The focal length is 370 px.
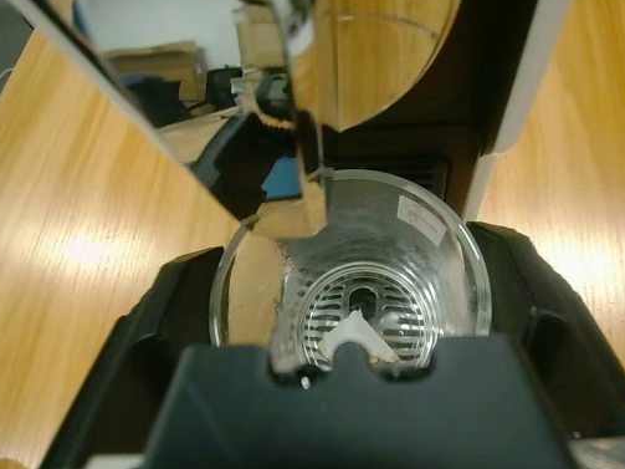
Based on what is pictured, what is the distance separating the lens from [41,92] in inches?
14.35

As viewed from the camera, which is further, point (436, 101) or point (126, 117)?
point (126, 117)

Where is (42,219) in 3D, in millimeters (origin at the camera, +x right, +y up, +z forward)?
(-202, 10, 298)

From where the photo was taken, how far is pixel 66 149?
323mm

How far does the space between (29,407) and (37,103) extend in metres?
0.26

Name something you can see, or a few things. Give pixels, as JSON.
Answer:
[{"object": "slotted metal drip tray", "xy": [401, 319]}]

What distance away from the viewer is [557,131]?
21.7cm

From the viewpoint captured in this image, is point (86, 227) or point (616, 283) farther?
point (86, 227)

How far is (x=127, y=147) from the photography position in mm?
306

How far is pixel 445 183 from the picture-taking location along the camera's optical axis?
0.11 metres

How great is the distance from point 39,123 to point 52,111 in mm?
16

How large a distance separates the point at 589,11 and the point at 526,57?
25.9 centimetres

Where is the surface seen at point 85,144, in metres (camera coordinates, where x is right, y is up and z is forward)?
(-0.181, 0.071, 0.320)

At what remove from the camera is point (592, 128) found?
0.696 feet

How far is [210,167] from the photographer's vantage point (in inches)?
2.48

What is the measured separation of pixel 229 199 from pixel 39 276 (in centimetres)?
27.5

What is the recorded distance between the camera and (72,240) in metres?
0.28

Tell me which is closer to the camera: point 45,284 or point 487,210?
point 487,210
